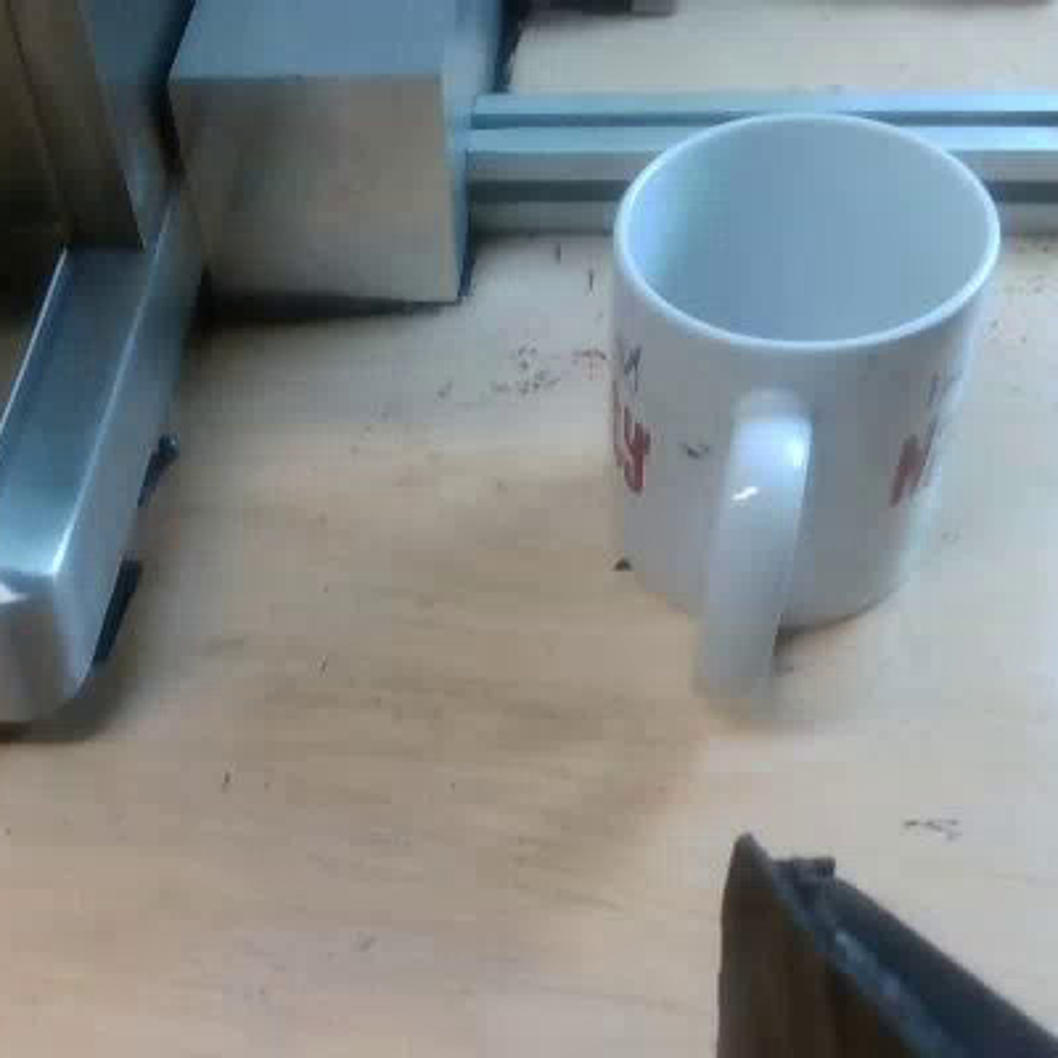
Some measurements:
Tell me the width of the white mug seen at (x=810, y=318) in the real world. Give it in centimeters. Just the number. 7.5
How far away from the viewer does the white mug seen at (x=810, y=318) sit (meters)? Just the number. 0.417
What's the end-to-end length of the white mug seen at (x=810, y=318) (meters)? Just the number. 0.121
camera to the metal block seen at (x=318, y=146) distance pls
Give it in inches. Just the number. 18.1
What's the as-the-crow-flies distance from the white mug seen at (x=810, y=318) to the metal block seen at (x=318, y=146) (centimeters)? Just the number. 14.6
